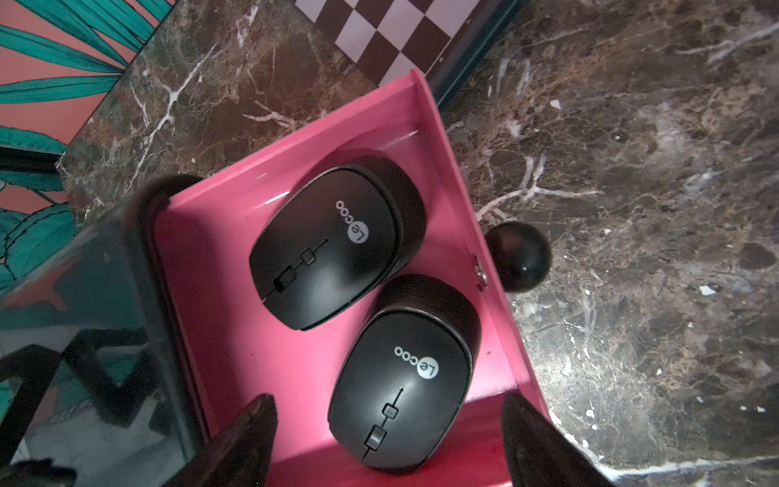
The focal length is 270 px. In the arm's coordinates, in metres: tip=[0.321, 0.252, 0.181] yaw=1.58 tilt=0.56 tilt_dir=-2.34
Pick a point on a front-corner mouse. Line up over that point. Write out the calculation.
Front-corner mouse: at (404, 378)
Where the gripper would land: (414, 366)
Offset right in the image ≈ -0.004 m
Offset up in the image ≈ -0.006 m
Image right, in the arm's axes = (cos(yaw), sin(yaw)) = (cos(1.58), sin(1.58)) = (-0.009, 1.000)
Image up, in the arm's axes = (-sin(yaw), cos(yaw)) = (-1.000, -0.009)
Move = offset right × image right + offset up × image up = -0.004 × (-0.009, 1.000) + (-0.006) × (-1.000, -0.009) = (0.006, -0.004) m
New position = tip + move = (0.321, 0.252) + (0.006, -0.004) = (0.327, 0.248) m
Distance to move = √(0.006² + (-0.004)²) = 0.007 m
Already lined up (within 0.02 m)? 0.007 < 0.02, so yes
